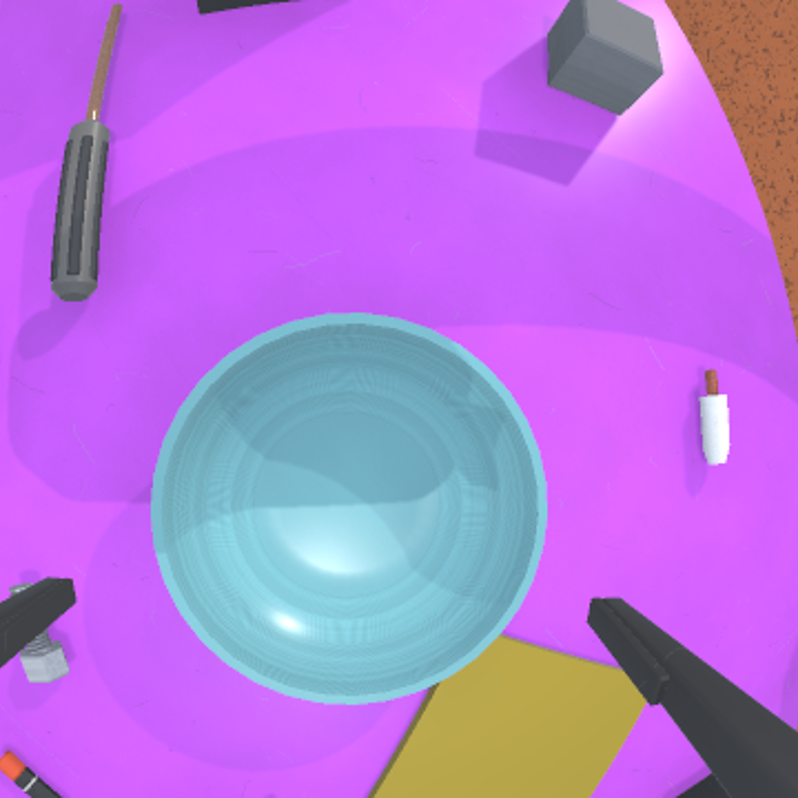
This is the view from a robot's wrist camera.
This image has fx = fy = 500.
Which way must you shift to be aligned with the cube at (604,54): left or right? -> right
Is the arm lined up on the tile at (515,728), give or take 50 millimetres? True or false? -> false
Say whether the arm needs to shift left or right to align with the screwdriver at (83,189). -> left
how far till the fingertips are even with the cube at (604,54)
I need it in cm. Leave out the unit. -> 8.4
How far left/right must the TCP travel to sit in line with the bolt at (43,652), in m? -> left: 0.100
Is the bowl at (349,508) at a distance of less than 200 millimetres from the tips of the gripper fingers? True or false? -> true
